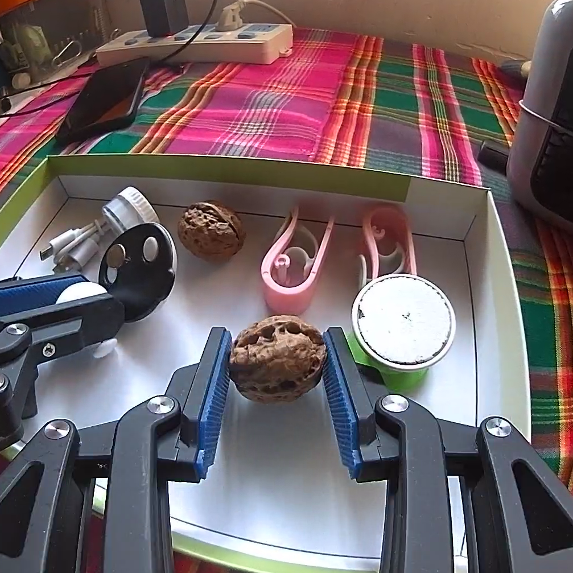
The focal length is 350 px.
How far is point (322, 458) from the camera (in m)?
0.104
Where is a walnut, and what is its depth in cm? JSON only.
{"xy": [276, 359], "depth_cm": 10.0}
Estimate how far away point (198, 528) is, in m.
0.089
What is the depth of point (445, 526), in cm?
4.1
